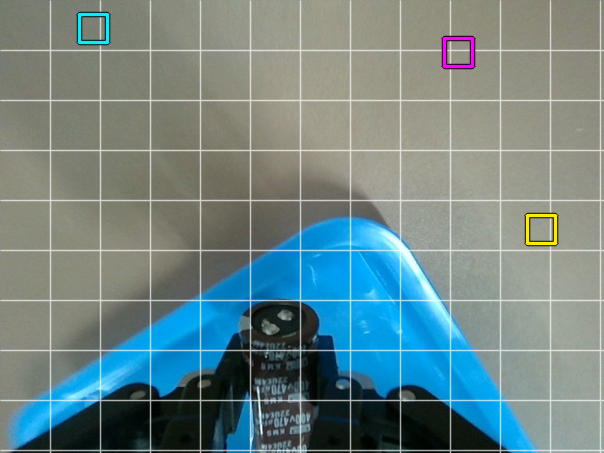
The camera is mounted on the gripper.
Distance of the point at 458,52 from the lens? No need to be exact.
17 centimeters

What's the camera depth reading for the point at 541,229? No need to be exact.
20 centimeters

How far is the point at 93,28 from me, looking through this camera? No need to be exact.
17 centimeters

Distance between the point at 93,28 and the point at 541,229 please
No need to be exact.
25 centimeters

